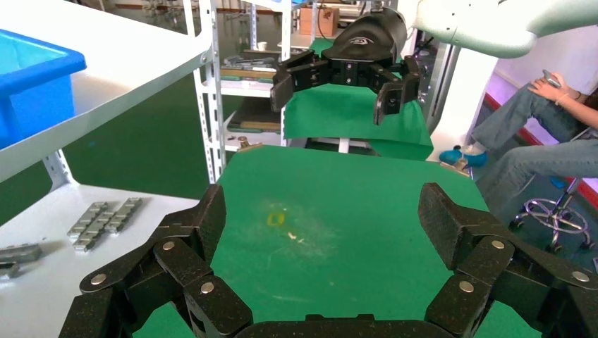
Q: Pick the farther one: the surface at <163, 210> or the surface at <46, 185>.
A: The surface at <46, 185>
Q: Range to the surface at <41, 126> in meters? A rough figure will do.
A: 0.3m
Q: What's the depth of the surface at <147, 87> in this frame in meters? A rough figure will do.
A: 0.4m
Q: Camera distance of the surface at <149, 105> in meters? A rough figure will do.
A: 2.8m
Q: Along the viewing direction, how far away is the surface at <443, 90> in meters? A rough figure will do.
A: 1.7m
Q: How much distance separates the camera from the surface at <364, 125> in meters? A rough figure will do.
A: 1.3m
